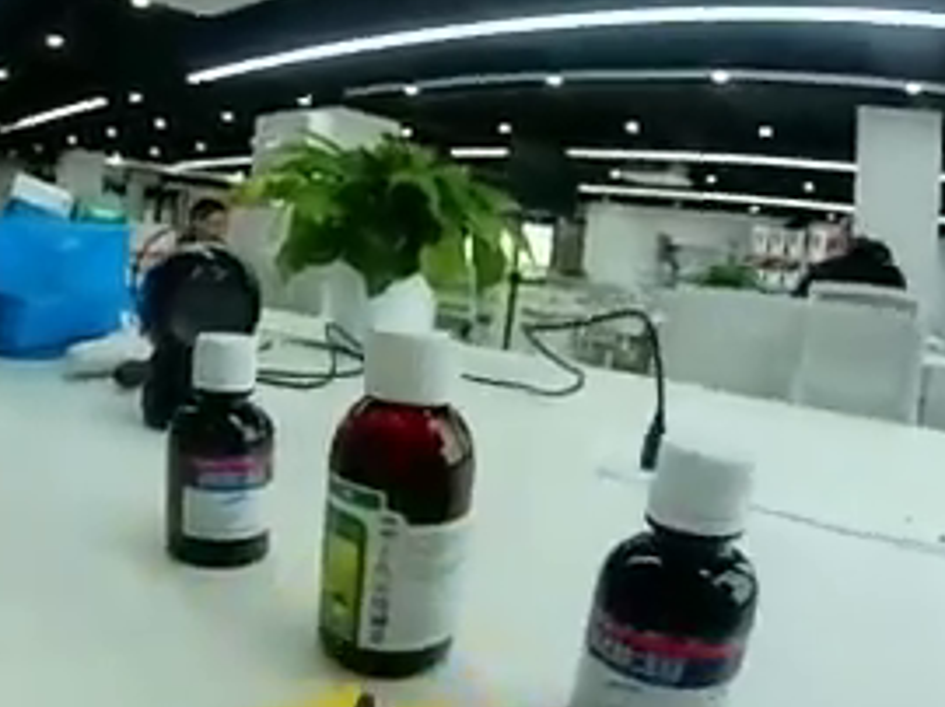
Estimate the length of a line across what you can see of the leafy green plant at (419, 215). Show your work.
Physical size ~ 29.8 cm
Opposite edges: (292, 215), (516, 215)
Size in the image = 516 - 292 = 224 px
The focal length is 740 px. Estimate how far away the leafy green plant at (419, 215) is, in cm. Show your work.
Depth = focal length * physical size / size in the image = 740 * 29.8 / 224 = 98.4 cm
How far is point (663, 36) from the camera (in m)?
4.308
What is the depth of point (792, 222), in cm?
489.6
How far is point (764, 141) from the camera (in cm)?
508.8
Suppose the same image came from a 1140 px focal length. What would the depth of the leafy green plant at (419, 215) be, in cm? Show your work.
Depth = focal length * physical size / size in the image = 1140 * 29.8 / 224 = 151.7 cm
